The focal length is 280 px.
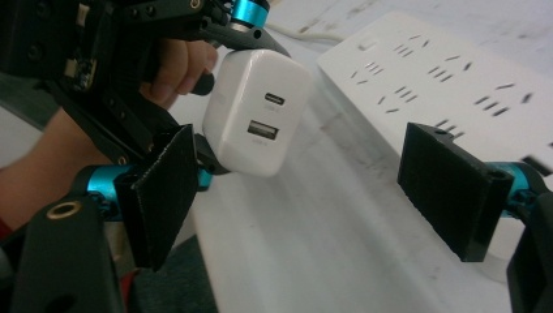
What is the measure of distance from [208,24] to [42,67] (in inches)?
3.36

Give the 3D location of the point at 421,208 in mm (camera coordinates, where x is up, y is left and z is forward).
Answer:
(-18, -52, 100)

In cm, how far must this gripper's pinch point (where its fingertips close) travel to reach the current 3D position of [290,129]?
1.7

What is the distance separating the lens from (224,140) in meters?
0.108

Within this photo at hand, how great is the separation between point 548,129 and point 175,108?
1.337 feet

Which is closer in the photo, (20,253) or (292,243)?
(20,253)

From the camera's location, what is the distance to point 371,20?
32.0cm

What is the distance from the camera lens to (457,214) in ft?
0.269

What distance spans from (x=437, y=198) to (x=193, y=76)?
0.175m

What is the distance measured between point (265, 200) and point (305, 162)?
0.046m

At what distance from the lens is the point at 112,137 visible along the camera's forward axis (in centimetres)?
15.0

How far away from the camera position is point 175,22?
0.444ft

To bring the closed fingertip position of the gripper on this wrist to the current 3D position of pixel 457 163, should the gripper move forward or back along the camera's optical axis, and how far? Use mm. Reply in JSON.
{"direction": "back", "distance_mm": 31}

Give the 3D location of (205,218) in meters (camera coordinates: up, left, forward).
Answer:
(-0.056, 0.063, 0.255)

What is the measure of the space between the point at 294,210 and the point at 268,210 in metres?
0.024

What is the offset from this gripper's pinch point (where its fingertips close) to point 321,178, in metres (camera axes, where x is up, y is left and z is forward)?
(-0.010, -0.026, 0.107)

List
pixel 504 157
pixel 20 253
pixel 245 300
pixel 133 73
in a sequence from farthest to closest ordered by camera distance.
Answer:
pixel 245 300, pixel 133 73, pixel 504 157, pixel 20 253

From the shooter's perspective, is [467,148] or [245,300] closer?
[467,148]

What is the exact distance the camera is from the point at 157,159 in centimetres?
8.1

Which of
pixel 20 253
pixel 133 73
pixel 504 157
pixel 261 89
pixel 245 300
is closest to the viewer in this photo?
pixel 20 253

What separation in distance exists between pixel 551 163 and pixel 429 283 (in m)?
0.079

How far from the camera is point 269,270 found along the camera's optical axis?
0.635 feet

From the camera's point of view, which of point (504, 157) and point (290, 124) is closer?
point (290, 124)

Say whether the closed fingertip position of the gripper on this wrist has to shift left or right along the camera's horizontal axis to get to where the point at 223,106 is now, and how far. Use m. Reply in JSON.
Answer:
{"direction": "left", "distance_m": 0.030}

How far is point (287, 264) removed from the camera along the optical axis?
190mm

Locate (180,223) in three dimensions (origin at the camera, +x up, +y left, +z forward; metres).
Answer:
(-0.022, 0.032, 0.094)

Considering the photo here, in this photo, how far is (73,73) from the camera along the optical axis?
0.149 m
